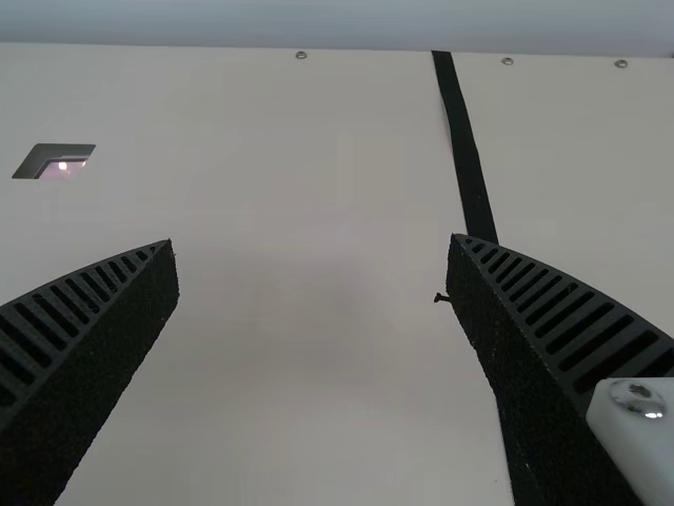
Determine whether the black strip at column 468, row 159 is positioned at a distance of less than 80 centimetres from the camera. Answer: yes
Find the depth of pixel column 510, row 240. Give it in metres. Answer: 0.334 metres
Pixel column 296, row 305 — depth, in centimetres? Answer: 29.6 centimetres
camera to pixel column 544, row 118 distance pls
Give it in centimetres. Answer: 43.3 centimetres
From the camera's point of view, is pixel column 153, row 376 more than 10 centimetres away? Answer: yes
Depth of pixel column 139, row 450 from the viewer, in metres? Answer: 0.237 metres
